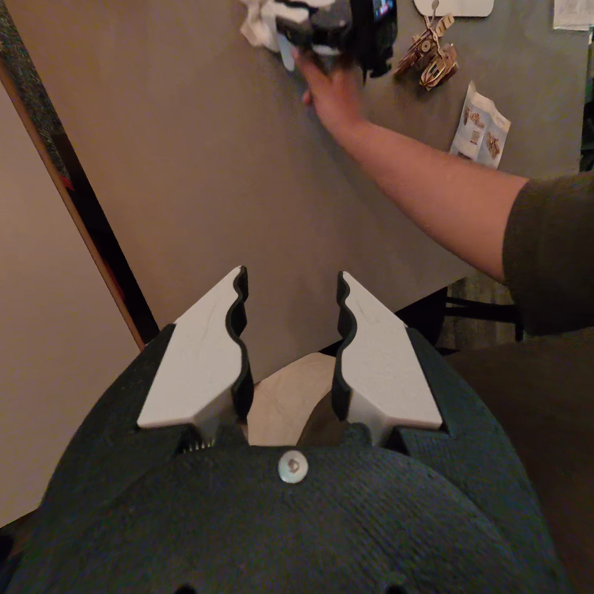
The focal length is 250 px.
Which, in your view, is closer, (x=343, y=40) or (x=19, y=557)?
(x=343, y=40)

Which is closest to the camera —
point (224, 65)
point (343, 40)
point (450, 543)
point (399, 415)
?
point (450, 543)

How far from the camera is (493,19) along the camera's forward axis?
1.688 feet

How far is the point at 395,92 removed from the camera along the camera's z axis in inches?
17.52

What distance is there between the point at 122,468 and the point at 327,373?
39.4 centimetres

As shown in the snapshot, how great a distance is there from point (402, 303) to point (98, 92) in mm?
574

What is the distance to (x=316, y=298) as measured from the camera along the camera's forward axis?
44.7 centimetres

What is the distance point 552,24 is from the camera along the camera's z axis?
23.48 inches

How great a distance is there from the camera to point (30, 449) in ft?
0.932

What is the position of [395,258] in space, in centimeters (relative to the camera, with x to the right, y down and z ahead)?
(20.1, -7.8, 51.0)

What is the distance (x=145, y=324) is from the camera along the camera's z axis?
0.347m

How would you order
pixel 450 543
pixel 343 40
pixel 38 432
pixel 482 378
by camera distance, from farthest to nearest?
pixel 38 432 > pixel 343 40 > pixel 482 378 > pixel 450 543

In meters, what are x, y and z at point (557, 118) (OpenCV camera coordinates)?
(0.702, -0.483, 0.672)

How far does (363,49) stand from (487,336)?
2359 mm

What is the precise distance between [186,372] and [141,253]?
31.2cm

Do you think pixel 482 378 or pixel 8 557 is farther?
pixel 8 557

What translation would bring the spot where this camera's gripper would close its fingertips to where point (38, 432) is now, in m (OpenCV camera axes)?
(-0.296, 0.170, 0.133)

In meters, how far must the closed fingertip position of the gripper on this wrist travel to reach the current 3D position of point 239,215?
0.254

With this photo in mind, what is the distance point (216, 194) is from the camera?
0.350 metres

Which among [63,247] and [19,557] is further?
[19,557]

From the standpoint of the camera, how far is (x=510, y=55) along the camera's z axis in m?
0.554

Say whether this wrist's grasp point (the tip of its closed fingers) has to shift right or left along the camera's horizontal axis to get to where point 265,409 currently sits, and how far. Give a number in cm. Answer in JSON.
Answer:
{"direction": "left", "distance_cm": 5.1}

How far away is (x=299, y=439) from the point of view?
0.365 metres

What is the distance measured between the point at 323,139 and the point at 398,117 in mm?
169

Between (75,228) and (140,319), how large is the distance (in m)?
0.131

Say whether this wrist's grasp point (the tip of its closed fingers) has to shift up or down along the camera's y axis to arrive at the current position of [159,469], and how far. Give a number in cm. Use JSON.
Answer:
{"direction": "down", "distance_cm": 4.9}

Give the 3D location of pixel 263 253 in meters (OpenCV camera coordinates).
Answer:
(-0.052, -0.069, 0.393)
